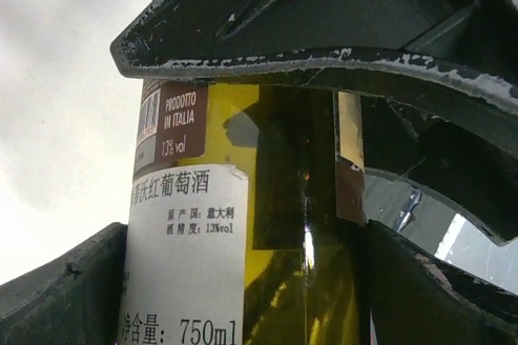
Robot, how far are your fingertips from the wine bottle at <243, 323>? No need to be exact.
roughly 5 cm
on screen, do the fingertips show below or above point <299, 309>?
above
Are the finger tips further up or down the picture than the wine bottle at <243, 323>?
up
